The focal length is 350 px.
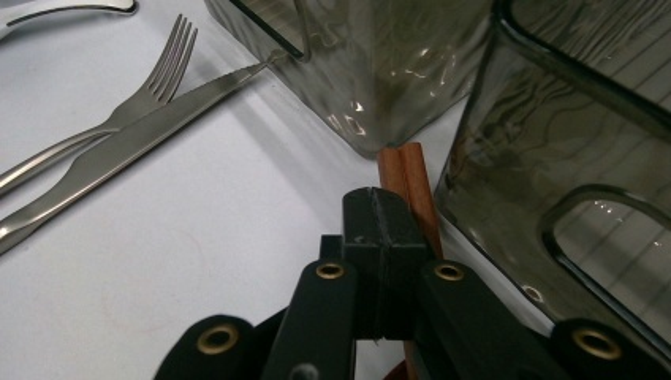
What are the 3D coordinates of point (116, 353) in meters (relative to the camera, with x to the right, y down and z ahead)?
(-0.074, 0.056, 0.116)

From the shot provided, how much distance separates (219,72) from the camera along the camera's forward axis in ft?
0.587

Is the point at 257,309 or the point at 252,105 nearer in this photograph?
the point at 257,309

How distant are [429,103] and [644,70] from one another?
101 mm

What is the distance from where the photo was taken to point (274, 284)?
0.401 ft

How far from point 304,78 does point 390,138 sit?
4.3cm

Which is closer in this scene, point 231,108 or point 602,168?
point 602,168

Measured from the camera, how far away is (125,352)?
116 millimetres

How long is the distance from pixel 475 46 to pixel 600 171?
0.080 meters

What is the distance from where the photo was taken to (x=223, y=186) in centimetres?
14.5

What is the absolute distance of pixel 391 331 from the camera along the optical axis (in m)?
0.075

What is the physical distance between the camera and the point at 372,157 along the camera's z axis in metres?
0.142

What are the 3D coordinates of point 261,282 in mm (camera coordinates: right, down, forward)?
(-26, 33, 123)

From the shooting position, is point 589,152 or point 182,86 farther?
point 182,86

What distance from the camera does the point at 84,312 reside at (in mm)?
124

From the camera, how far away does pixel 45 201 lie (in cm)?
14.4

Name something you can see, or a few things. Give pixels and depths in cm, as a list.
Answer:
- brown chopsticks (404, 178): 9.5 cm

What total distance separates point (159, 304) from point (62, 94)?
0.139 meters
